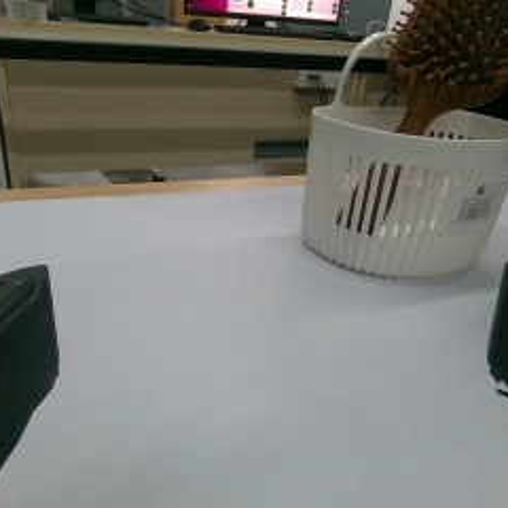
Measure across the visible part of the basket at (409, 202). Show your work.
Physical size ≈ 15.1 cm
Opposite edges: (311, 114), (491, 229)
Size in pixels = √((491 − 311)² + (229 − 114)²) = 214 px
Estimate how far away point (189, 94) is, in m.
1.439
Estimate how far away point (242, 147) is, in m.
1.600
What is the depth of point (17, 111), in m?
1.286
